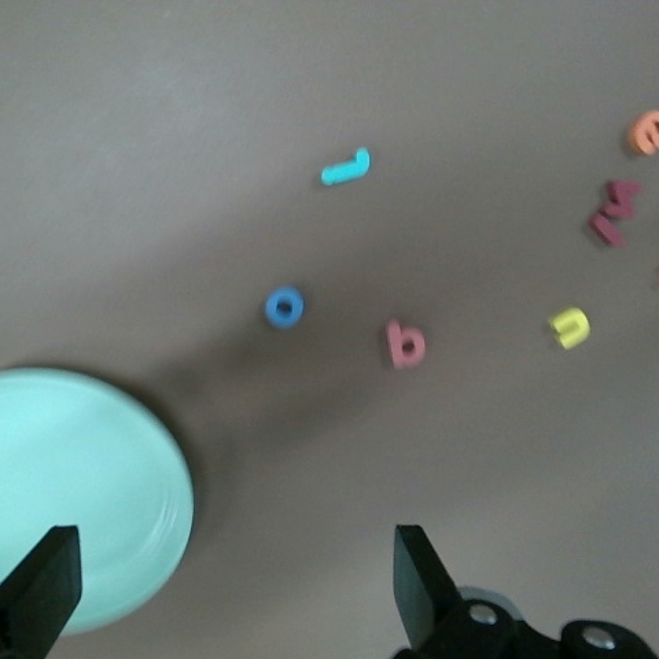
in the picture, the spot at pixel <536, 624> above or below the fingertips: below
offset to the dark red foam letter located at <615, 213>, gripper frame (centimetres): 25.3 to the right, then 13.0 up, then 22.2 forward
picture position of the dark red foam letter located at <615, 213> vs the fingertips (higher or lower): higher
